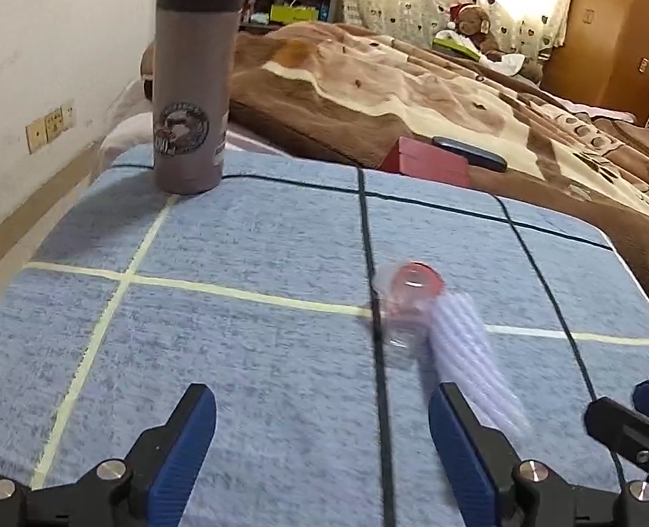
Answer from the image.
What's the depth to the spot at [390, 206] (millimetres)? -> The camera sees the spot at [390, 206] at a depth of 371 mm.
What distance separates the spot at [406, 446] from the camera (millimetres)? -> From the lens, the spot at [406, 446] is about 189 mm away.
What distance is there between the spot at [517, 309] and the spot at [122, 123] (millimetres)? -> Straight-line distance, the spot at [517, 309] to the spot at [122, 123]: 610 mm.
Who's closer to the camera, the spot at [233, 522] or the spot at [122, 123]? -> Comparing the spot at [233, 522] with the spot at [122, 123], the nearer to the camera is the spot at [233, 522].
Give me the depth of the spot at [586, 457]. (Unit: millimetres) -> The distance from the camera to the spot at [586, 457] comes out to 190 mm.
Work out how far the spot at [534, 330] is from the camera's viewpoint. (Unit: millimetres) -> The range from the camera to the spot at [534, 330] is 272 mm.
